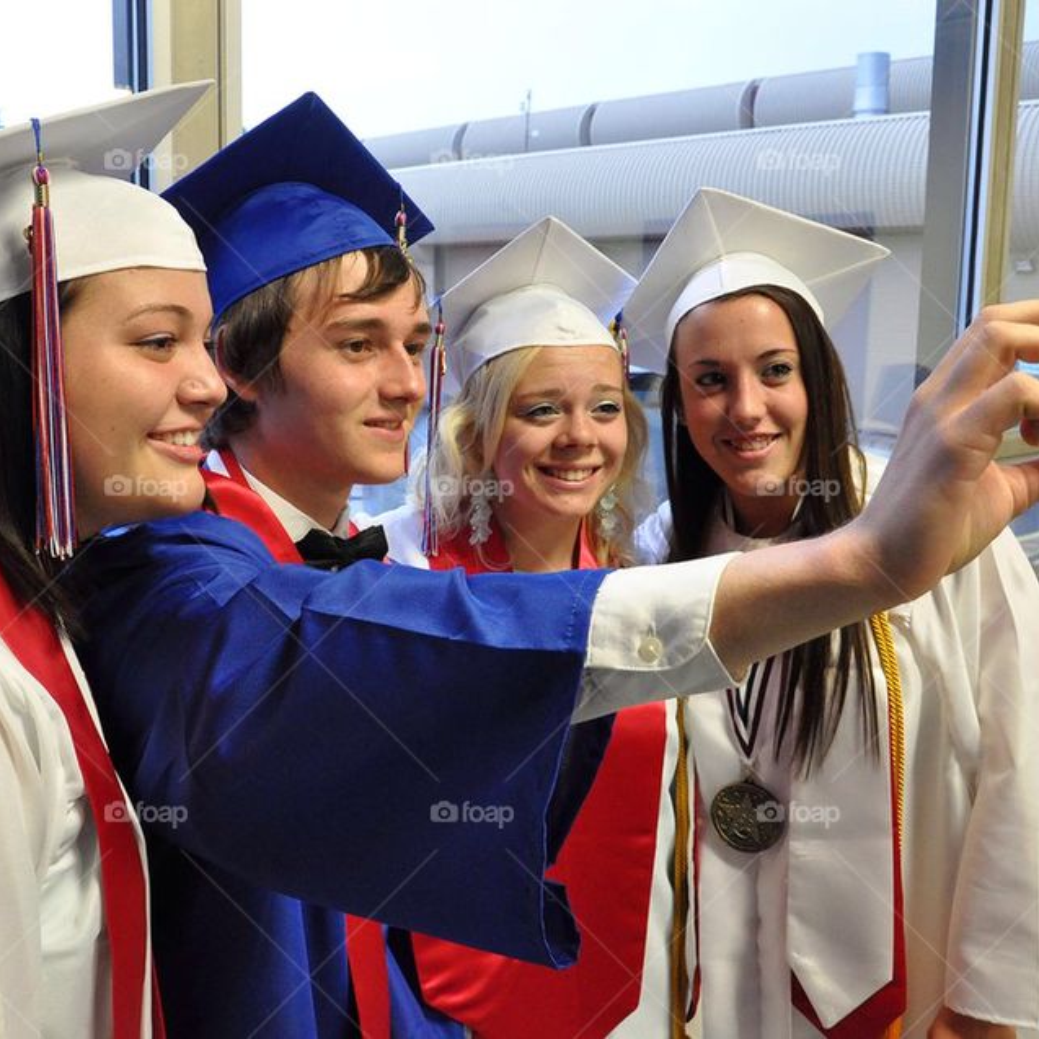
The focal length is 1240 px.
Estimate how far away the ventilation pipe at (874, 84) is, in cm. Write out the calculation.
Opposite edges: (872, 51), (870, 116)
Physical size: about 15.6 cm
Size in the image = sqrt((872 - 870)^2 + (116 - 51)^2) = 65 px
Depth = focal length * physical size / size in the image = 1240 * 15.6 / 65 = 297.6 cm
